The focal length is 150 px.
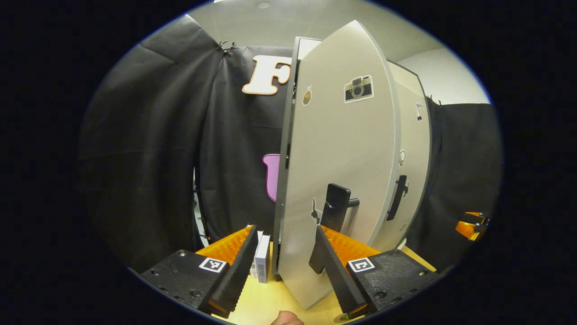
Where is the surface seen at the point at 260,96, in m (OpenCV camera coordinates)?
(-0.131, -0.368, 0.614)

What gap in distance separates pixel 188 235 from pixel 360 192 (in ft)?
2.530

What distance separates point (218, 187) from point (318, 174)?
2.002 ft

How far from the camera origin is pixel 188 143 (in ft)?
1.655

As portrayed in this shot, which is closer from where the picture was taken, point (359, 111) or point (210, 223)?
point (359, 111)

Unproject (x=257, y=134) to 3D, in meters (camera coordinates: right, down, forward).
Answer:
(-0.144, -0.163, 0.659)

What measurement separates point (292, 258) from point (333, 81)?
431 millimetres

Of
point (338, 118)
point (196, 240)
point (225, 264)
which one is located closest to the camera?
point (225, 264)

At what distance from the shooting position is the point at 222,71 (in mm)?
575

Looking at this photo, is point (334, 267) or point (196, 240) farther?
point (196, 240)

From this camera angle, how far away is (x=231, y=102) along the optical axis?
0.623m

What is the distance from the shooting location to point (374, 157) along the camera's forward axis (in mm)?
121

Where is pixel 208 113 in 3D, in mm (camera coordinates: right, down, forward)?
(-386, -284, 586)

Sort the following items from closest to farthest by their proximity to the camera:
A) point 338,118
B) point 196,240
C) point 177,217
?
1. point 338,118
2. point 177,217
3. point 196,240

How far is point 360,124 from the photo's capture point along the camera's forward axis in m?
0.138

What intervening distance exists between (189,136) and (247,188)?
0.399 metres

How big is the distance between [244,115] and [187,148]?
32.3 centimetres

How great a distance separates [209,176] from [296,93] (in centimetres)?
58.7

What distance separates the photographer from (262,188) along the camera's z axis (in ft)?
2.314

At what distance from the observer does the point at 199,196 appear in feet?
2.072

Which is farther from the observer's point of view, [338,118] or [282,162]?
[282,162]

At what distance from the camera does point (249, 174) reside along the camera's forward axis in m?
0.690

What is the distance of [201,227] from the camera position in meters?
0.664
